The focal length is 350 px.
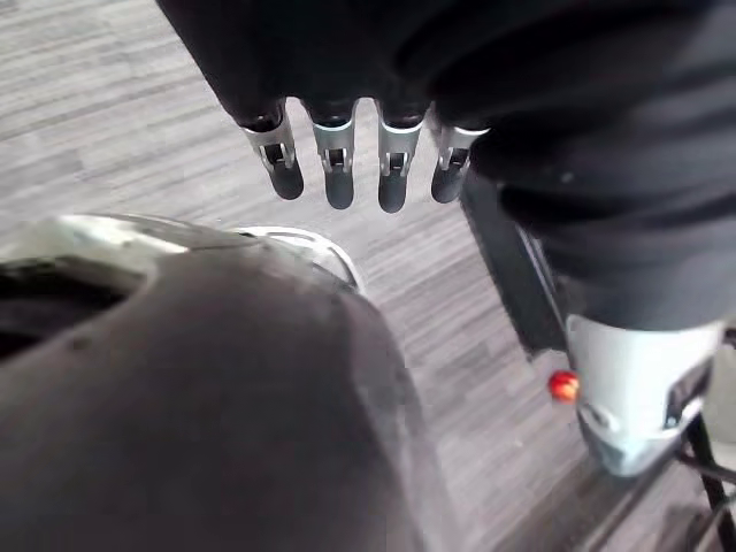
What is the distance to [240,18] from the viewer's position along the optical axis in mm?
64

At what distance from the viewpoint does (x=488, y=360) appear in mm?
692

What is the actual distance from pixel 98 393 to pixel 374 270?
0.557 meters

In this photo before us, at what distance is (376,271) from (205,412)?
0.552 meters

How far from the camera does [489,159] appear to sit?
2.75 inches

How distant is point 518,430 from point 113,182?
830mm

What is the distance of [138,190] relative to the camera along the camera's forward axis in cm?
53.0

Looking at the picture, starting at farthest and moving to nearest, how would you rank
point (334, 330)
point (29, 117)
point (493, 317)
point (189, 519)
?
point (493, 317), point (29, 117), point (334, 330), point (189, 519)

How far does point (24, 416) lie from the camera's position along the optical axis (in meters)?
0.077

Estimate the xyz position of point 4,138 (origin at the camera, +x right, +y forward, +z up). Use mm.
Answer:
(-523, 479, 206)

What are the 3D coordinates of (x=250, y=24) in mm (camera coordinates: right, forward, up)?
(-24, 66, 49)

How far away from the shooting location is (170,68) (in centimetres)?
54.4

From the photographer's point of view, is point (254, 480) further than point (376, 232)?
No

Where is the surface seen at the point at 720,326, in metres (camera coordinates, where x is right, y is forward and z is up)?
(0.068, 0.069, -0.008)

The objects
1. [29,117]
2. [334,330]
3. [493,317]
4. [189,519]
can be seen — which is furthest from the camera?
[493,317]

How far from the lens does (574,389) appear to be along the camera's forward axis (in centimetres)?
72.1

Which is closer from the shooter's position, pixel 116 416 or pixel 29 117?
pixel 116 416

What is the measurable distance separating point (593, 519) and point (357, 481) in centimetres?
92.5

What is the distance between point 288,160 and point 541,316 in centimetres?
66.1

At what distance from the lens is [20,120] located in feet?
1.589

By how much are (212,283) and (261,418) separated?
59 mm

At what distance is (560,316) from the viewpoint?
2.081 feet
